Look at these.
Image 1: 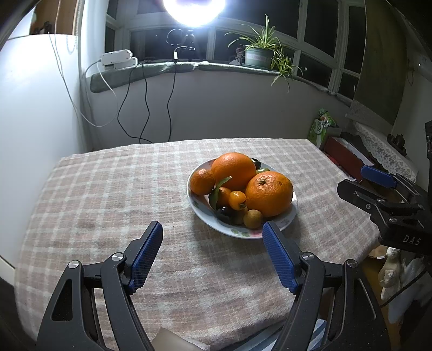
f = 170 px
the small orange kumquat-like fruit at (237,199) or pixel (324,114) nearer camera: the small orange kumquat-like fruit at (237,199)
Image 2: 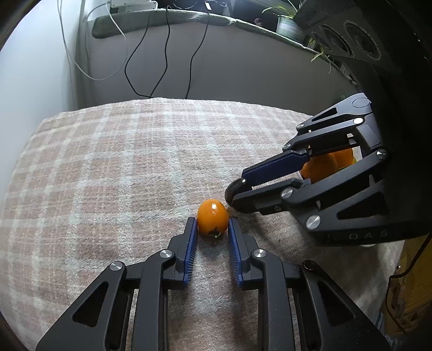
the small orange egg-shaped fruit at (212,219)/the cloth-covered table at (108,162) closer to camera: the small orange egg-shaped fruit
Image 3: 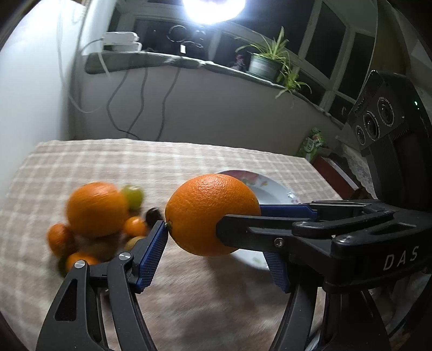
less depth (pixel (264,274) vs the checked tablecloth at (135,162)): pixel (264,274)
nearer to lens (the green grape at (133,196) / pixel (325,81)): the green grape at (133,196)
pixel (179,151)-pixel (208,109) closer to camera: pixel (179,151)
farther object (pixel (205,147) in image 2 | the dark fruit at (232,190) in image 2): pixel (205,147) in image 2
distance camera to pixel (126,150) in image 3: 292 mm
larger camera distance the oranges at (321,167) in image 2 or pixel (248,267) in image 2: the oranges at (321,167) in image 2
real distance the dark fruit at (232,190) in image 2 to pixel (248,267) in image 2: 70 mm
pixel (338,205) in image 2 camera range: 59 mm
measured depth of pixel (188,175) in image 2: 159 mm
